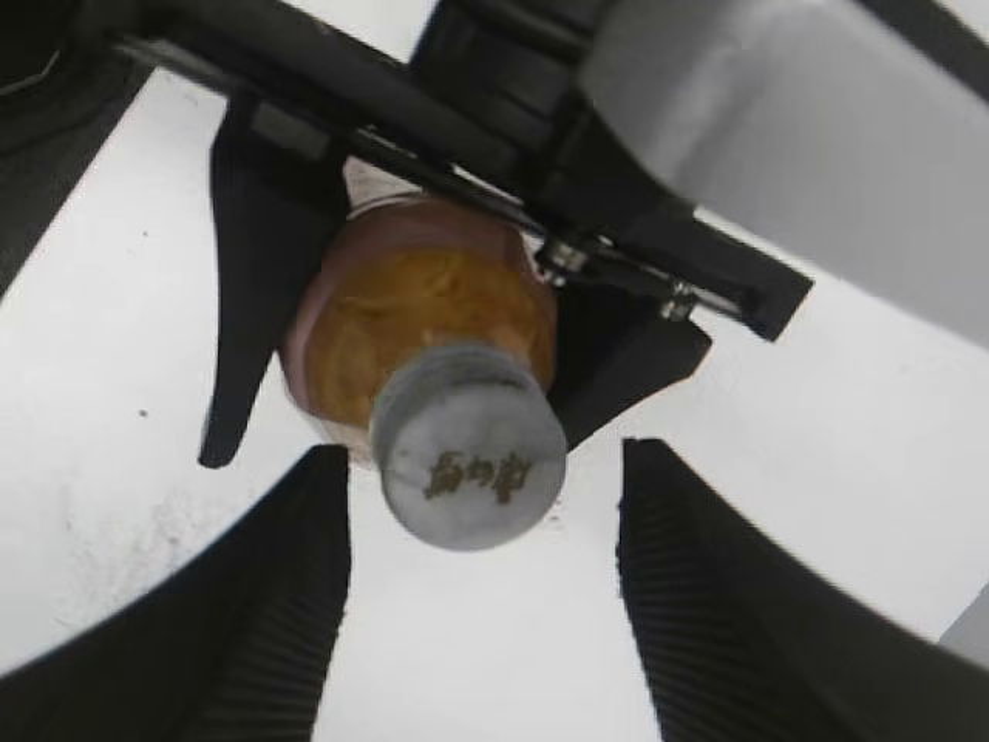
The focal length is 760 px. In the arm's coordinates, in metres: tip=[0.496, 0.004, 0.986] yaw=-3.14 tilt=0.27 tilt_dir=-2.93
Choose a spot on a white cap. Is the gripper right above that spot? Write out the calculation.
White cap: at (469, 441)
Going straight down, the gripper lands at: (490, 502)
Gap right in the picture ≈ -0.005 m
Gap up in the picture ≈ 0.014 m
Picture right, in the arm's axes = (cos(yaw), sin(yaw)) = (cos(-3.14), sin(-3.14)) = (-1.000, -0.002)
Picture up, in the arm's axes = (-sin(yaw), cos(yaw)) = (0.002, -1.000)
Move = gap right * picture right + gap up * picture up = -0.005 * (-1.000, -0.002) + 0.014 * (0.002, -1.000) = (0.005, -0.014) m
Target = tip + move = (0.496, 0.004) + (0.005, -0.014) = (0.501, -0.010) m
Distance to move = sqrt(0.005^2 + (-0.014)^2) = 0.015 m
Lined up (within 0.02 m)? 0.015 < 0.02, so yes
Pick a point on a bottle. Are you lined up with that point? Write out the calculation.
Bottle: at (430, 410)
Going straight down, the gripper lands at: (490, 502)
Gap right in the picture ≈ -0.010 m
Gap up in the picture ≈ 0.019 m
Picture right, in the arm's axes = (cos(yaw), sin(yaw)) = (cos(-3.14), sin(-3.14)) = (-1.000, -0.002)
Picture up, in the arm's axes = (-sin(yaw), cos(yaw)) = (0.002, -1.000)
Move = gap right * picture right + gap up * picture up = -0.010 * (-1.000, -0.002) + 0.019 * (0.002, -1.000) = (0.010, -0.019) m
Target = tip + move = (0.496, 0.004) + (0.010, -0.019) = (0.506, -0.015) m
Distance to move = sqrt(0.010^2 + (-0.019)^2) = 0.021 m
Lined up (within 0.02 m)? 0.021 >= 0.02, so no
